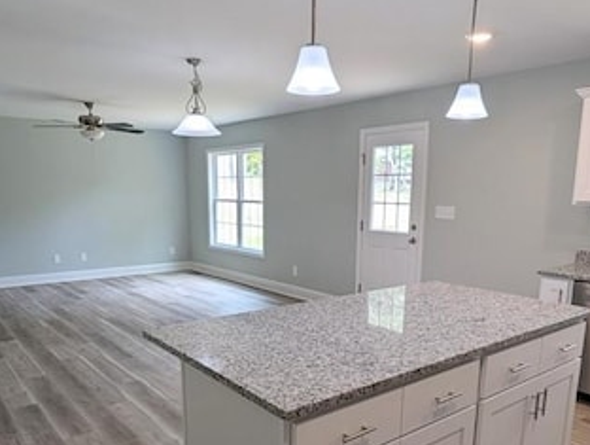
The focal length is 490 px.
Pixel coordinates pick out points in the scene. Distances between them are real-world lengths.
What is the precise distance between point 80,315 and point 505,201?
465 cm

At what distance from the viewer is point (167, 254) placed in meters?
8.73

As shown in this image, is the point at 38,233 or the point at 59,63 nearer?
the point at 59,63

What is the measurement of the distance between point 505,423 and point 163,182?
7.52 metres

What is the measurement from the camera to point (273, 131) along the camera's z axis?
6963mm

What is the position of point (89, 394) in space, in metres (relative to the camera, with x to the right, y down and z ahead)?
(-1.45, 1.23, 3.36)

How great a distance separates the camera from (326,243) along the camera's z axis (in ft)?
20.2

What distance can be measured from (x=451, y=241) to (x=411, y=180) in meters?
0.77

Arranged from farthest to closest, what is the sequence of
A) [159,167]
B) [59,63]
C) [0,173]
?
[159,167], [0,173], [59,63]

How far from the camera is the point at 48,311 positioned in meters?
5.76

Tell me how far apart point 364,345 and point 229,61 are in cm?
307

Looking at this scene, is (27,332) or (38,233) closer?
(27,332)

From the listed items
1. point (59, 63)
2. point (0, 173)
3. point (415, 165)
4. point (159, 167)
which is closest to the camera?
point (59, 63)

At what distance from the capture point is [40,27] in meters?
3.44

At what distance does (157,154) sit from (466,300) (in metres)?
7.01

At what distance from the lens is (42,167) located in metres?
7.50

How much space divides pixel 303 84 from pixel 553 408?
6.02 ft

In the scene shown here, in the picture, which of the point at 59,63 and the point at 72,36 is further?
the point at 59,63

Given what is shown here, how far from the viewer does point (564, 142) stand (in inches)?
160

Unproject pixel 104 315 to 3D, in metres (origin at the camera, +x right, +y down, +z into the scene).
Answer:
(-2.18, 1.09, 5.58)

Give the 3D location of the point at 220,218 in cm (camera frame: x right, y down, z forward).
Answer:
(-123, 0, 829)

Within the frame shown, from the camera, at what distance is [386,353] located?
1.62 metres

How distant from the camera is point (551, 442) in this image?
222cm
